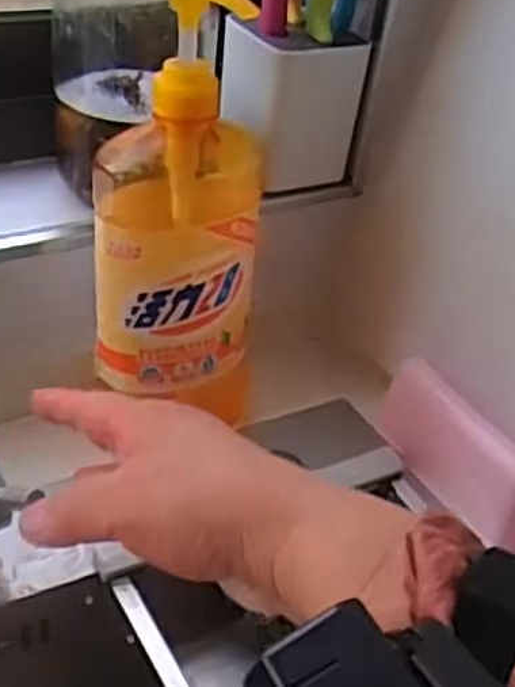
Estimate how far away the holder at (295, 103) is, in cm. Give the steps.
Edges: (295, 34), (295, 190)
Real span: about 10.8 cm
Span in the image = 190 - 34 = 156 px
Focal length: about 890 px
Depth = focal length * real span / span in the image = 890 * 10.8 / 156 = 61.6 cm
